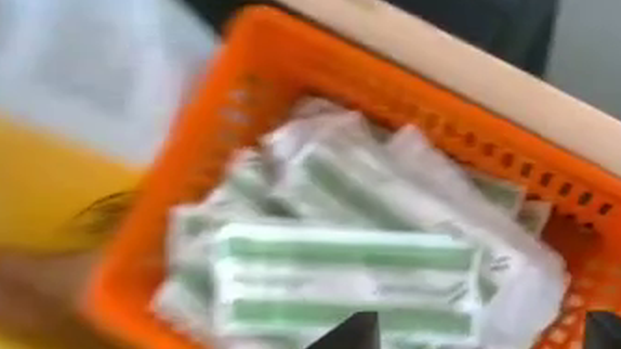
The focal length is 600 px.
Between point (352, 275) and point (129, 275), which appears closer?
point (352, 275)

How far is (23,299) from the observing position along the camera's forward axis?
273 mm

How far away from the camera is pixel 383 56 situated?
0.248 metres

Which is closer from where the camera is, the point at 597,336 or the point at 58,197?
the point at 597,336

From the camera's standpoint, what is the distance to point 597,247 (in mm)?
193

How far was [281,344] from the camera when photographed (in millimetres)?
189

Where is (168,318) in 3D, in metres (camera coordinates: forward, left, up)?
(0.204, 0.045, -0.047)

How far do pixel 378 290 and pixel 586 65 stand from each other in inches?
37.08

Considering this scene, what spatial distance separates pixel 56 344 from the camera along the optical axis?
0.238 meters

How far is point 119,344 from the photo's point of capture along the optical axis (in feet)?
0.852

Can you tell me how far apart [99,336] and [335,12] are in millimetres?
165

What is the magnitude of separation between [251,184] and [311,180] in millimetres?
28

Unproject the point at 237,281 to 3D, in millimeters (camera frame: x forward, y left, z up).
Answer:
(193, 22, -33)

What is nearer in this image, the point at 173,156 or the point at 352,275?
the point at 352,275

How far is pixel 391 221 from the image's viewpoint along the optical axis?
18.9cm

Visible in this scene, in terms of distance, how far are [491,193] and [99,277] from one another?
127mm

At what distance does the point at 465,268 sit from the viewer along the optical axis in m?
0.176

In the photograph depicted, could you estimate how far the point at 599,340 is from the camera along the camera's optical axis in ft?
0.285

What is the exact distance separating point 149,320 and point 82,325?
0.251 ft

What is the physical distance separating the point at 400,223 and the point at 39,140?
99mm

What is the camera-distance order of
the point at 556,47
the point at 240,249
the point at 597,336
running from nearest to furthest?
the point at 597,336, the point at 240,249, the point at 556,47

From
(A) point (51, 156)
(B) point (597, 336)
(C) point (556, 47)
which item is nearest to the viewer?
(B) point (597, 336)

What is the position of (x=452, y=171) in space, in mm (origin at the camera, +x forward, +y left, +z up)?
(191, -46, 1)
